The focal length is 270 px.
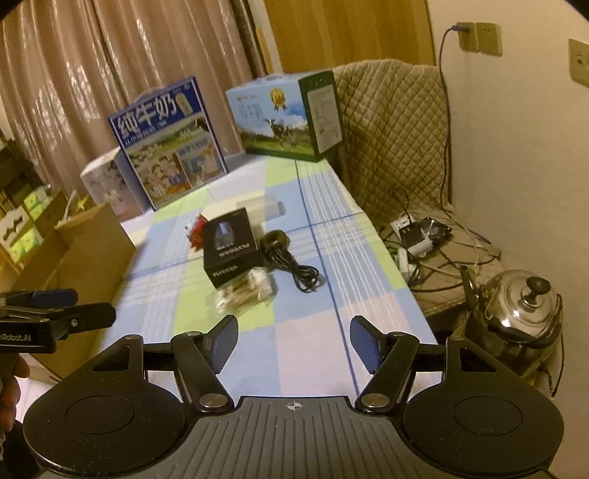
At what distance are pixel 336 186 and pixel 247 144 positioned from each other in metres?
0.361

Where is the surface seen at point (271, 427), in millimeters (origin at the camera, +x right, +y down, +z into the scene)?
(-5, 36, 49)

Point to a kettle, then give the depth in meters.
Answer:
(515, 317), 0.389 meters

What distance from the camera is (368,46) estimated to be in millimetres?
623

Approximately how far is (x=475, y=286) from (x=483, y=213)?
38.7 cm

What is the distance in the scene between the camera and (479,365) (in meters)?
0.066

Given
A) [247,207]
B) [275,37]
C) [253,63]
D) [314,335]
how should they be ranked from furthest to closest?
[253,63] > [275,37] > [247,207] > [314,335]

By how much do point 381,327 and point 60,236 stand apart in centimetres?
70.9

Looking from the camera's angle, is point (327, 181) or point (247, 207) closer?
point (247, 207)

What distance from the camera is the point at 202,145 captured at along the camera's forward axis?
62.1 centimetres

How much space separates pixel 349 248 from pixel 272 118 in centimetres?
40.9

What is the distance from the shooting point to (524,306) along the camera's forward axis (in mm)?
385

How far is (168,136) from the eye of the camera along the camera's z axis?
56.4cm

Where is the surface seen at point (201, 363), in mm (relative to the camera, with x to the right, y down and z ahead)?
(-27, 32, 72)

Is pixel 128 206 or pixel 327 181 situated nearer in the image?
pixel 327 181

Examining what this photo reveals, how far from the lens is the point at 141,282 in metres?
0.452

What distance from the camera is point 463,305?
2.018 feet

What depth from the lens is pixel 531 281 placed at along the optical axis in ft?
1.206
